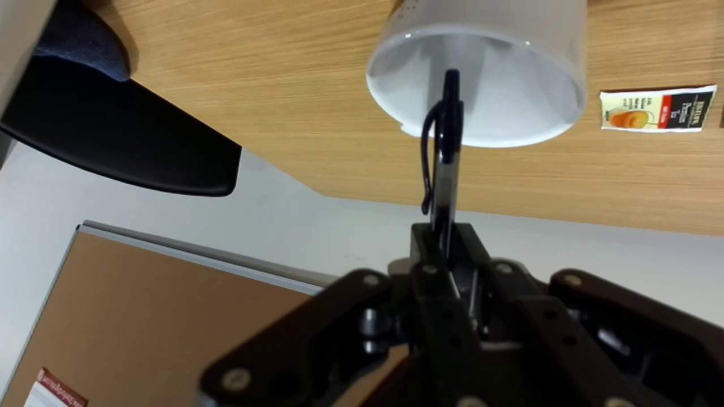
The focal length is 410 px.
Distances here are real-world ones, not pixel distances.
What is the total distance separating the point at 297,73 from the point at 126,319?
99.5 centimetres

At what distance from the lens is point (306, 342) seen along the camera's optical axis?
0.094m

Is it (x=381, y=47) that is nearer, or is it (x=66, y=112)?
(x=381, y=47)

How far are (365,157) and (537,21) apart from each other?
43.3 cm

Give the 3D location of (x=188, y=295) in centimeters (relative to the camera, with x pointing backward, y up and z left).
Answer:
(-100.9, -22.1, 43.0)

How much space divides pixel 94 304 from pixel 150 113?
690 millimetres

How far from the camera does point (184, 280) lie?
1035mm

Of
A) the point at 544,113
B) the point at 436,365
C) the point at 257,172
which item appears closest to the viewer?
the point at 436,365

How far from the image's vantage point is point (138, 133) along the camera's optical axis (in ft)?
2.672

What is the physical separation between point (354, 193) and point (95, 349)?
876 mm

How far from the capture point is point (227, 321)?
0.915 metres

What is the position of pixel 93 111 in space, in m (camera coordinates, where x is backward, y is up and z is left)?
(-0.772, 0.174, 0.505)

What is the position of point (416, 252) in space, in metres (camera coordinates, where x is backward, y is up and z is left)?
(-0.149, -0.017, -0.018)

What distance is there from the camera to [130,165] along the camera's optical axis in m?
0.812

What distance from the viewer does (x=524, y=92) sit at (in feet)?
0.648

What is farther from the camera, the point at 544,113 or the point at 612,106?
the point at 612,106

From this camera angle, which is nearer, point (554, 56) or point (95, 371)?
point (554, 56)

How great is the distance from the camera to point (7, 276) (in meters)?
1.529

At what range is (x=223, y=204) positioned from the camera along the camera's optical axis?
107.6cm

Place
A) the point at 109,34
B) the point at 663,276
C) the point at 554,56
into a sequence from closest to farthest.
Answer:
1. the point at 554,56
2. the point at 109,34
3. the point at 663,276

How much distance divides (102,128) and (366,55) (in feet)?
2.189

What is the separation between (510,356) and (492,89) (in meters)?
0.150

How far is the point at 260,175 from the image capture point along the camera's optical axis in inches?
40.85
